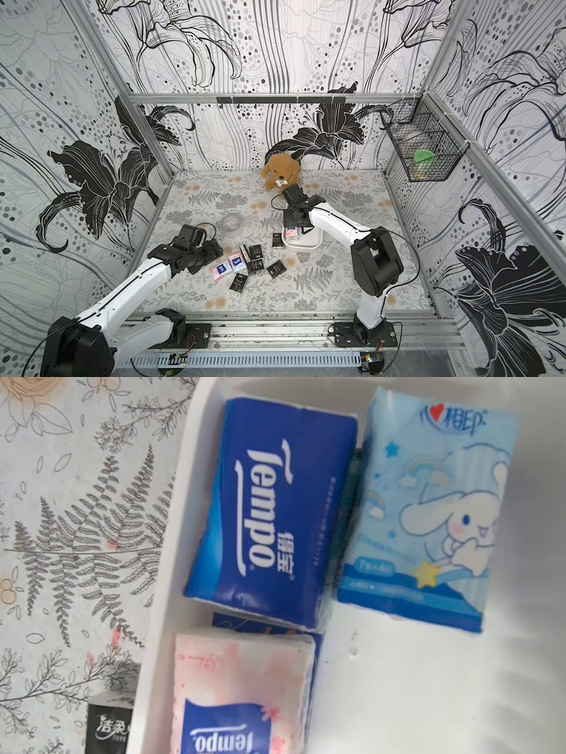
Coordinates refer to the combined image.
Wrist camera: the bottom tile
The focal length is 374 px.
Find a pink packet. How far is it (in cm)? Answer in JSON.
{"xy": [235, 747], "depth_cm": 13.1}
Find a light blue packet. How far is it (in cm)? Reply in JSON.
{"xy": [431, 506], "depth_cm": 12.6}
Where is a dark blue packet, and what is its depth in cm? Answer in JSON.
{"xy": [273, 511], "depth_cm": 13.1}
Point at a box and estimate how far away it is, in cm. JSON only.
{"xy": [495, 713], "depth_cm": 18.2}
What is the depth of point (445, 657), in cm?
18.4
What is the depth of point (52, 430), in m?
0.21
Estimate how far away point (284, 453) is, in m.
0.13
